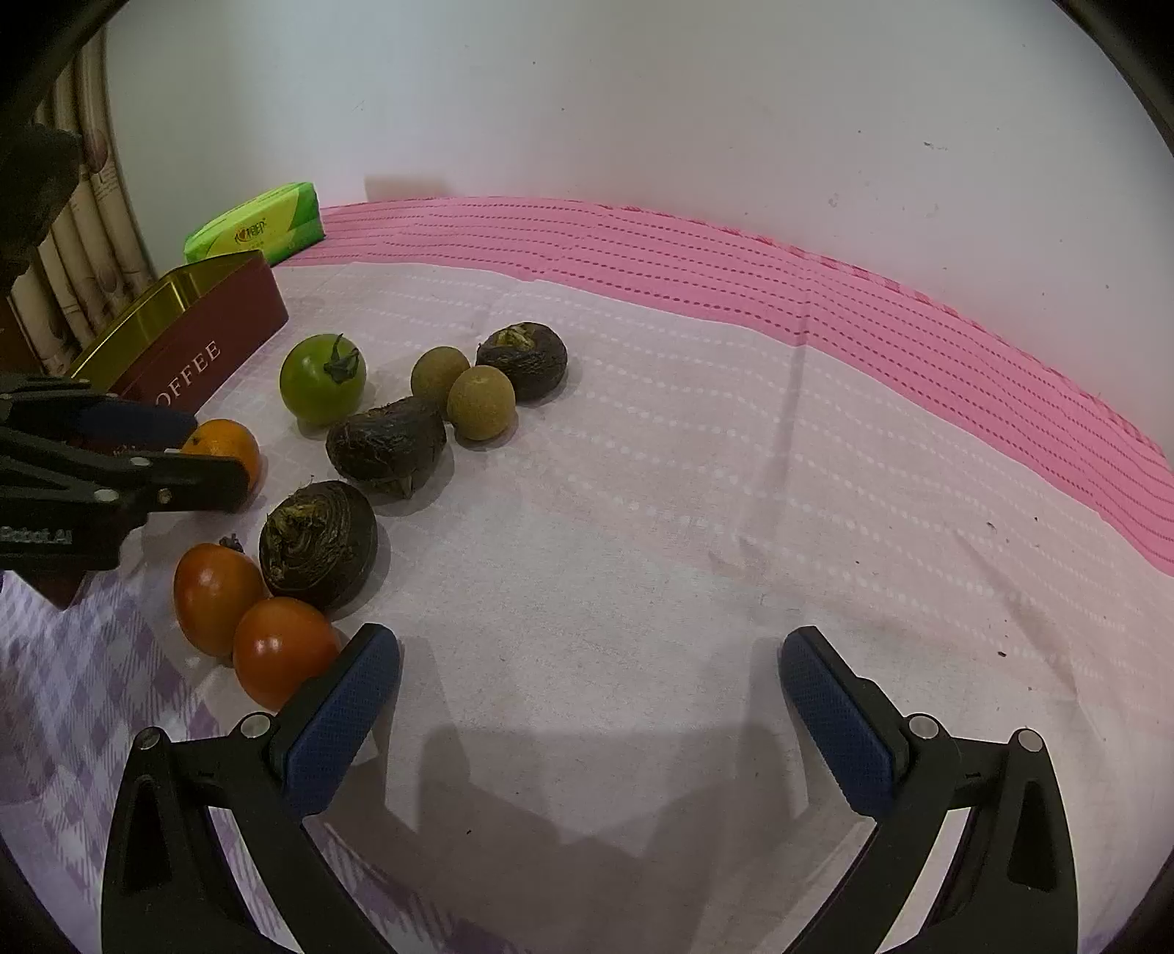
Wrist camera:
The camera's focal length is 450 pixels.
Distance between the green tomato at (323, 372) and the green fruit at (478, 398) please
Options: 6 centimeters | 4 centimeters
6 centimeters
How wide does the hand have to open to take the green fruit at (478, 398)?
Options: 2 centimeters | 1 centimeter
2 centimeters
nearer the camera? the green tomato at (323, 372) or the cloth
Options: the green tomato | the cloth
the cloth
